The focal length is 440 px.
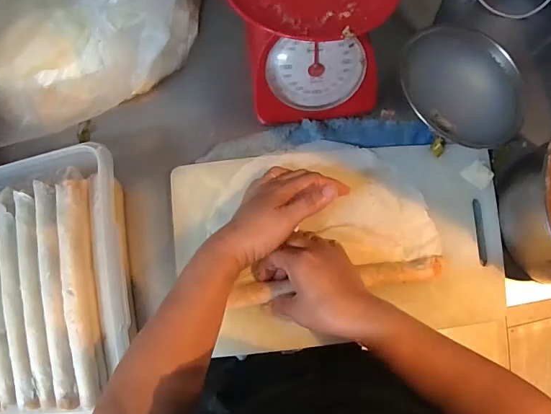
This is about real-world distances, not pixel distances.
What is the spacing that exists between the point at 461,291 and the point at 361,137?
0.688 feet

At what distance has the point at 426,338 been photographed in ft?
1.129

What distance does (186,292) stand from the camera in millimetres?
357

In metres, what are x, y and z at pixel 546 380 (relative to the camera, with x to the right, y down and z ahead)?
(0.935, 0.565, 1.226)

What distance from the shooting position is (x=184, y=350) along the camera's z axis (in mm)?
330

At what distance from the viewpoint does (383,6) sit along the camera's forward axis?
36.3 cm

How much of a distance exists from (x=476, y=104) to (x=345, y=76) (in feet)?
0.523

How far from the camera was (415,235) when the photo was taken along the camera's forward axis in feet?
1.545

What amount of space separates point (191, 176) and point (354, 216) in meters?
0.182

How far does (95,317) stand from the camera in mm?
393

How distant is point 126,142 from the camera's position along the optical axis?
52.0 centimetres

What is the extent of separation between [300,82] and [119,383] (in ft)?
1.151

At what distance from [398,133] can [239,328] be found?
287 mm

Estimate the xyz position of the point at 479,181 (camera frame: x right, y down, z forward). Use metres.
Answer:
(0.233, -0.035, 0.472)

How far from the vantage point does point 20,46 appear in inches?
17.68

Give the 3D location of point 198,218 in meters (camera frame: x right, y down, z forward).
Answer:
(-0.082, 0.011, 0.467)

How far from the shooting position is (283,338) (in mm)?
458
